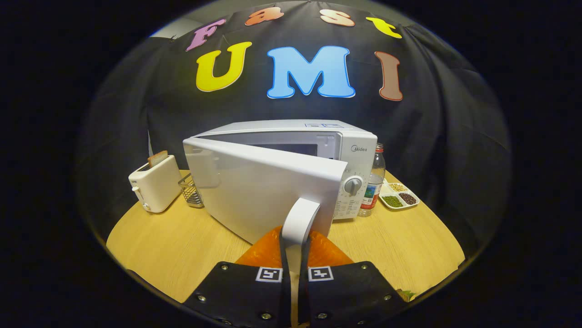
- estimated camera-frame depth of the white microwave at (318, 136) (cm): 25
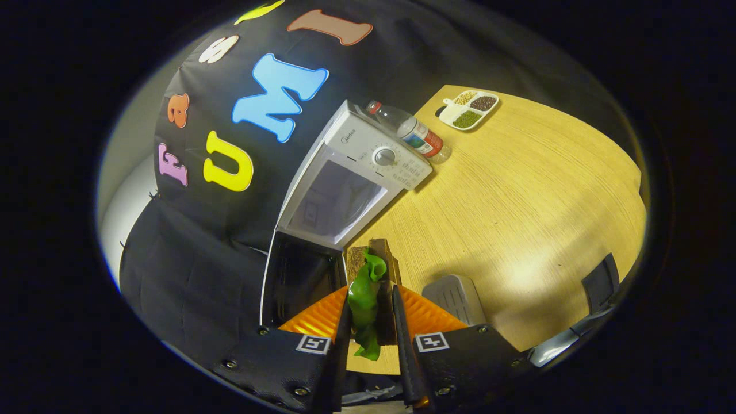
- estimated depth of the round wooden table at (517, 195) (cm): 24
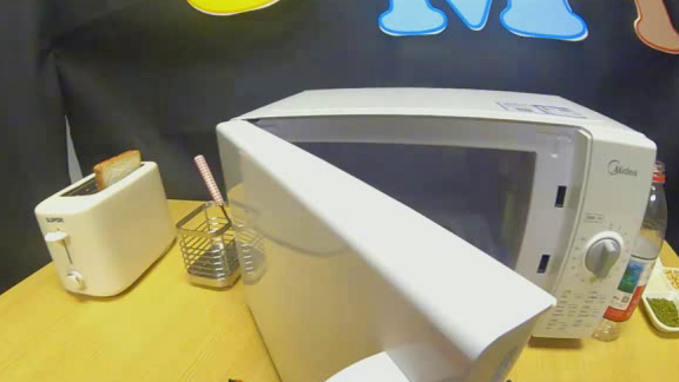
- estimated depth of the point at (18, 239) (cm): 70
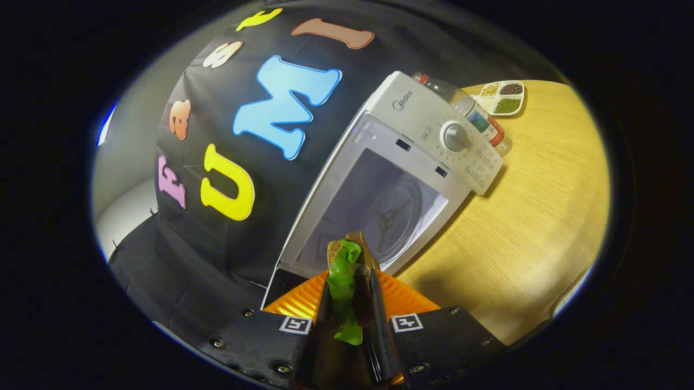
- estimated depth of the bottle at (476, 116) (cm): 18
